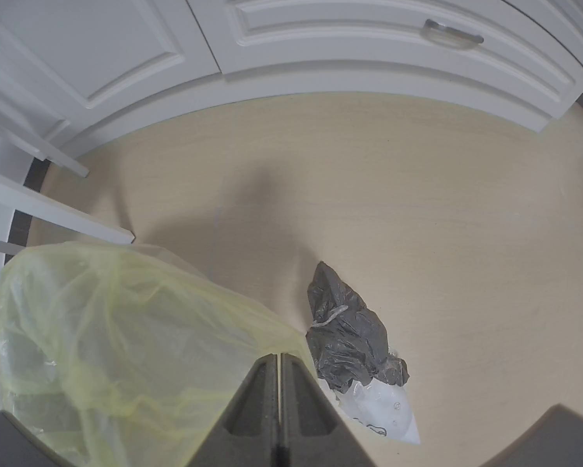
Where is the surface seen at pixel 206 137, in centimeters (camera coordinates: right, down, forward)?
(-16.9, -20.0, 37.5)

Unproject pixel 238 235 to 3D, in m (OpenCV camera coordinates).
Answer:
(-0.082, 0.003, 0.306)

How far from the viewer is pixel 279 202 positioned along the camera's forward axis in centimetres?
31.2

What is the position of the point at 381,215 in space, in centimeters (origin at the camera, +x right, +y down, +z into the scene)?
(13.4, -2.7, 28.8)

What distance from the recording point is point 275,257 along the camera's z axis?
11.39 inches

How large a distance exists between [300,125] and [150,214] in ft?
1.083

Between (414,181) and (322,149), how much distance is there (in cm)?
16.0

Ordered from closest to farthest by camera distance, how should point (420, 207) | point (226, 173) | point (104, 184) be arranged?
point (420, 207)
point (226, 173)
point (104, 184)

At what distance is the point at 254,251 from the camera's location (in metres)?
0.296

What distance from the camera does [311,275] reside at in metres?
0.275

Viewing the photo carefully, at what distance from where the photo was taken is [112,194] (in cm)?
37.6

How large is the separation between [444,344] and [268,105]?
1.691ft

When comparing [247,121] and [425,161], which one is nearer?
[425,161]

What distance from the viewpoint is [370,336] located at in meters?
0.168

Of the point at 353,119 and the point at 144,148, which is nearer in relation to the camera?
the point at 353,119

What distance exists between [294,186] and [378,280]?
0.609 ft

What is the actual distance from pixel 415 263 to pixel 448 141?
0.837 ft

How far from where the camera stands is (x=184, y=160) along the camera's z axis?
0.366 metres

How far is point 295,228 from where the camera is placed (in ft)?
0.975

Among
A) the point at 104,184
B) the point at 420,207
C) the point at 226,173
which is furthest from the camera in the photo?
the point at 104,184

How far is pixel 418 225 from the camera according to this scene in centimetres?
27.7

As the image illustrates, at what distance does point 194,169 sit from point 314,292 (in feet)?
1.038

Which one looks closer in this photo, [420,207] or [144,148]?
[420,207]
